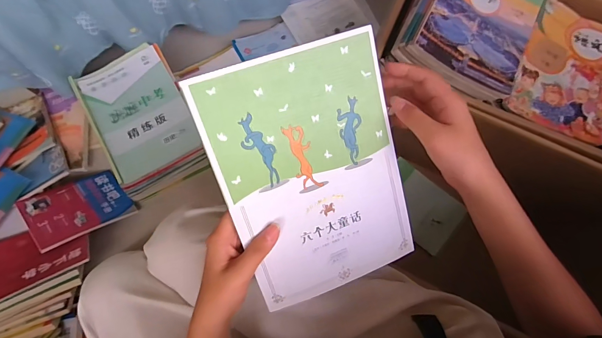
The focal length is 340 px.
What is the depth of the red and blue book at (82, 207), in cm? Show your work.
Endpoints: (28, 230), (121, 187)
Actual span ≈ 23.9 cm
Apparent span = sqrt((121 - 28)^2 + (230 - 187)^2) = 102 px
Distance = focal length * actual span / apparent span = 340 * 23.9 / 102 = 79.7 cm
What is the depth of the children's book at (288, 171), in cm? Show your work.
Endpoints: (270, 53), (341, 286)
Actual span ≈ 23.0 cm
Apparent span = sqrt((341 - 270)^2 + (286 - 53)^2) = 244 px
Distance = focal length * actual span / apparent span = 340 * 23.0 / 244 = 32.0 cm
